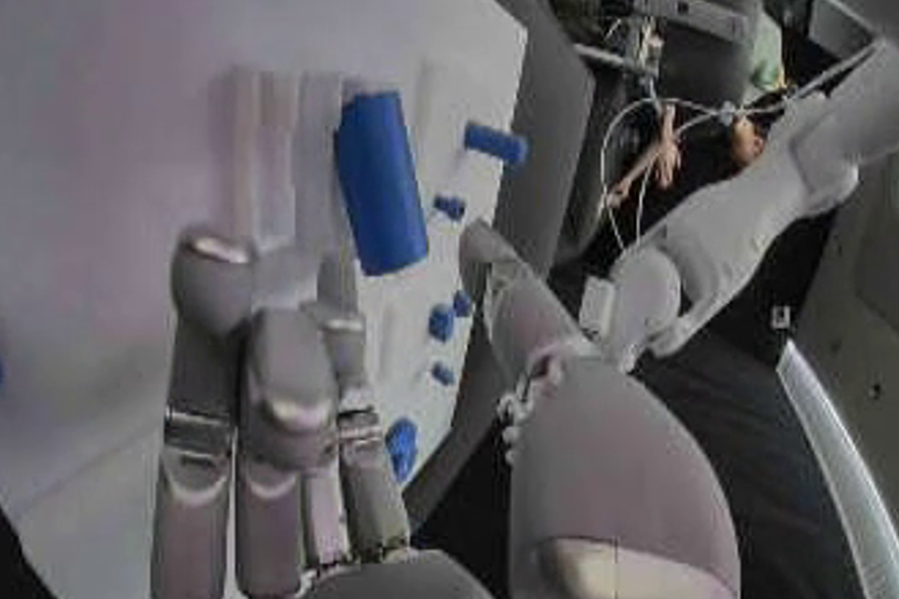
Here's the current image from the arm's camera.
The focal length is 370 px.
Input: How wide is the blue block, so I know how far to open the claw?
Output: That'd be about 2.9 centimetres.
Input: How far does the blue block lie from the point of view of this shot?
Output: That's 13.9 centimetres.
